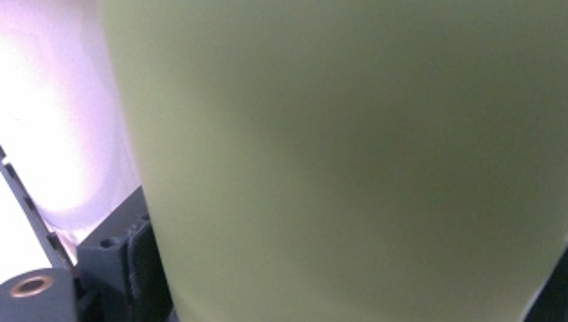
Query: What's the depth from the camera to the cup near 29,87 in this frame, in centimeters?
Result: 10.8
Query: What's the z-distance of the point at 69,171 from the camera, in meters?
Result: 0.125
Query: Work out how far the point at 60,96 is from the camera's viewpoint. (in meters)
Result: 0.110
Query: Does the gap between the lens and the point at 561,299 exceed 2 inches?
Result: yes
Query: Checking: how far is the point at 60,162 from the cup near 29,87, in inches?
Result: 1.0
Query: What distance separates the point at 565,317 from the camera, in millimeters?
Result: 68
